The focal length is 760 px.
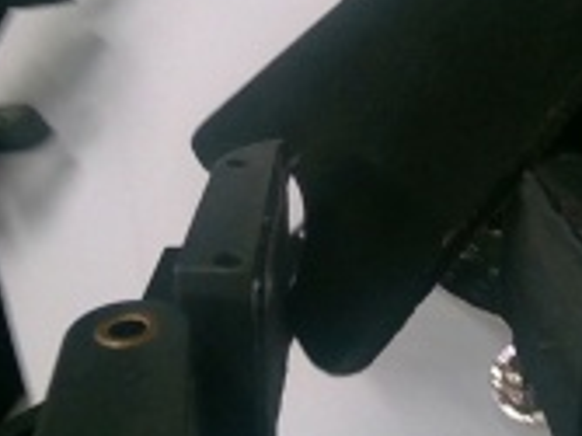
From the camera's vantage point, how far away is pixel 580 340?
0.07 metres

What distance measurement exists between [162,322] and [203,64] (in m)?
0.20

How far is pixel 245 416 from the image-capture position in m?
0.07

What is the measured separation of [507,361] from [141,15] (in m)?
0.25

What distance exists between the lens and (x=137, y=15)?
12.95 inches

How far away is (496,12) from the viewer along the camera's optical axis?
9.9cm

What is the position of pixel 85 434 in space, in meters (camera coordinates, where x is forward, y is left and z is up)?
(0.055, 0.014, -0.015)

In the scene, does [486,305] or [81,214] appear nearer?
[486,305]

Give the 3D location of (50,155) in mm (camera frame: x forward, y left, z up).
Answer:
(348, 108, 29)

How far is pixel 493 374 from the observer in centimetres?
12.7

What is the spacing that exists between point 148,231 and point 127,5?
14.6cm

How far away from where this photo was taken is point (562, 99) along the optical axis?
0.09 meters

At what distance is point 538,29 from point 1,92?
1.390ft

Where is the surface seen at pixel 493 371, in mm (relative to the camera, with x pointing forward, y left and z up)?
(127, -34, -25)

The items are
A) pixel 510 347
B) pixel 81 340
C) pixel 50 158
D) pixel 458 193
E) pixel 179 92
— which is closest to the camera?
pixel 81 340

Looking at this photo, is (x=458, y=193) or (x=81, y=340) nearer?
(x=81, y=340)

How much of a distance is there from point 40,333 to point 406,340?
0.18 metres

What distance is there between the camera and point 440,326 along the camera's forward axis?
0.456ft

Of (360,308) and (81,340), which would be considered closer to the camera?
(81,340)

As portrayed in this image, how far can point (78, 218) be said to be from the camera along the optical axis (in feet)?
0.97

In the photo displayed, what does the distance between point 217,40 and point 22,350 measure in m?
0.14

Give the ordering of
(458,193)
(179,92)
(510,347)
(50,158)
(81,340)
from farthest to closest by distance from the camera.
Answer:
1. (50,158)
2. (179,92)
3. (510,347)
4. (458,193)
5. (81,340)

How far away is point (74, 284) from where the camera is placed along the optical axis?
10.85 inches
